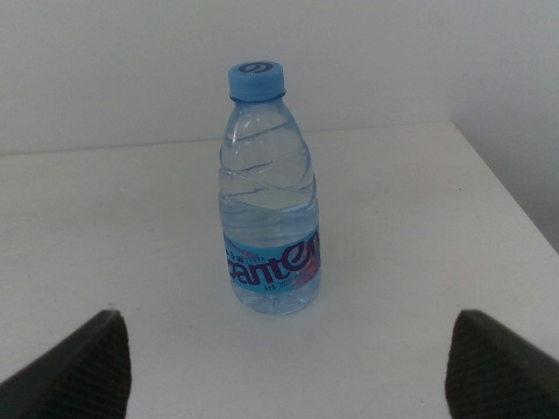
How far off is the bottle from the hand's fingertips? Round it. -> Approximately 20 centimetres
